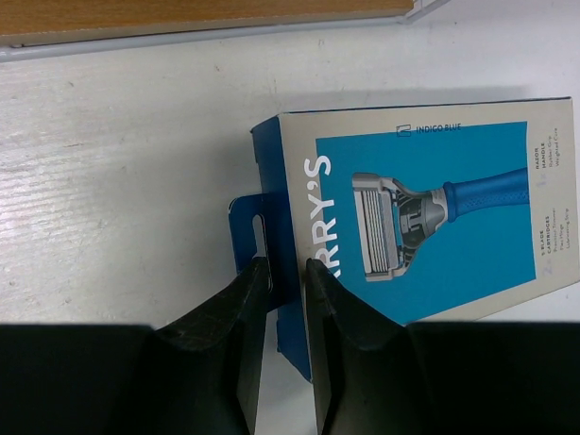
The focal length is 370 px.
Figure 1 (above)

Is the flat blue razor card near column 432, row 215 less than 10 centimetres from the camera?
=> no
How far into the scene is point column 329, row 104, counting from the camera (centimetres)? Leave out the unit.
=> 19.0
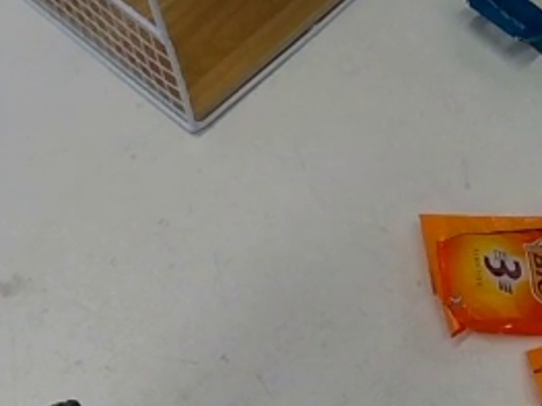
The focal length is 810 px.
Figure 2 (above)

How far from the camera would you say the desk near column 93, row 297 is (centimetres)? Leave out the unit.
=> 46.7
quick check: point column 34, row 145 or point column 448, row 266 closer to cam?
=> point column 448, row 266
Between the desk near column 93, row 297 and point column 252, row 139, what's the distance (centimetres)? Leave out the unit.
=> 13.7
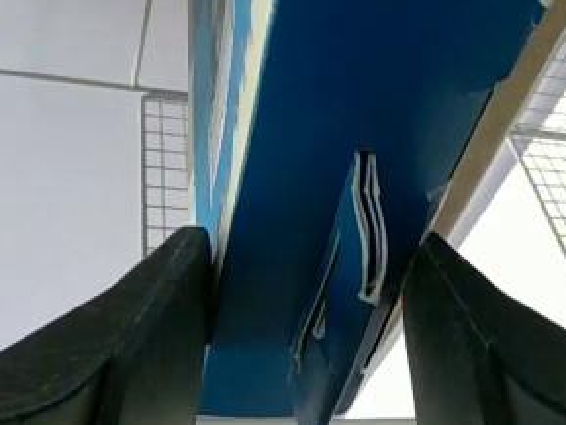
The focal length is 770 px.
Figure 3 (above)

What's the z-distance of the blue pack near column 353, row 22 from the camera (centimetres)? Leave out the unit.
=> 9.1
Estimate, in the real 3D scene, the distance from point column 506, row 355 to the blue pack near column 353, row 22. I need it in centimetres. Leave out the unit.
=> 4.2
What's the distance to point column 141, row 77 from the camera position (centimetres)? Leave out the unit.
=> 42.4
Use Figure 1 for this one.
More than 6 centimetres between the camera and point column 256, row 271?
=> yes
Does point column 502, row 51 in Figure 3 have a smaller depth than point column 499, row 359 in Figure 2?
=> yes
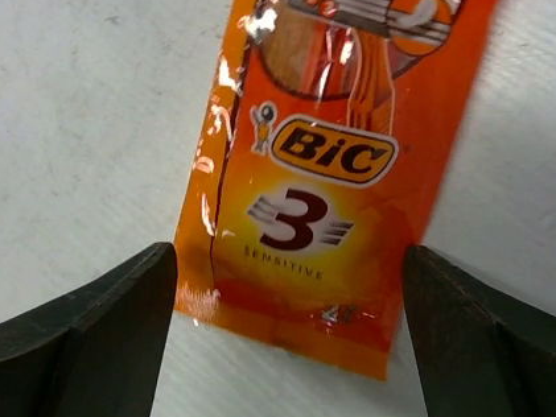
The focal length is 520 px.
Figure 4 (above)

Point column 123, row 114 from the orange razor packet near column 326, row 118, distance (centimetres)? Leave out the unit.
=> 8.5
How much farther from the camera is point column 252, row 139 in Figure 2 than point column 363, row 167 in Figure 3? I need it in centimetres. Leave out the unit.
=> 40.6
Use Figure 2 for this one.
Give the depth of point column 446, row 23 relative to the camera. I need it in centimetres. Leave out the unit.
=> 54.5
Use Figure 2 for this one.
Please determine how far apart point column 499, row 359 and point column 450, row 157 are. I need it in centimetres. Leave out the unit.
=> 13.2
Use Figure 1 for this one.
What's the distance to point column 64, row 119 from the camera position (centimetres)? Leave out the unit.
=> 14.3
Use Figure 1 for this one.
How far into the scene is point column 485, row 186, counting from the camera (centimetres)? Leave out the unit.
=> 19.3
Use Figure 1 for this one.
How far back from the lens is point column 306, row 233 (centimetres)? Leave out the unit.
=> 15.1
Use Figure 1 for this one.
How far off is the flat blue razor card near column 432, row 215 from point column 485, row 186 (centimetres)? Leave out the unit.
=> 3.9
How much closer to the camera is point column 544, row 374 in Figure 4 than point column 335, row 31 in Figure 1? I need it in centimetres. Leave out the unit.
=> 12.6
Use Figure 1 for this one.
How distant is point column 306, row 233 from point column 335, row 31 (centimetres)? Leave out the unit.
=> 11.0
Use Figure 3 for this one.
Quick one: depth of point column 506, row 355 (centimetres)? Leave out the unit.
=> 8.3
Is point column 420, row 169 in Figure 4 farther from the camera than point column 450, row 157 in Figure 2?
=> no
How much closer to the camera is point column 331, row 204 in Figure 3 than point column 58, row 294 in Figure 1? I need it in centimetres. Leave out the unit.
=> 3.0
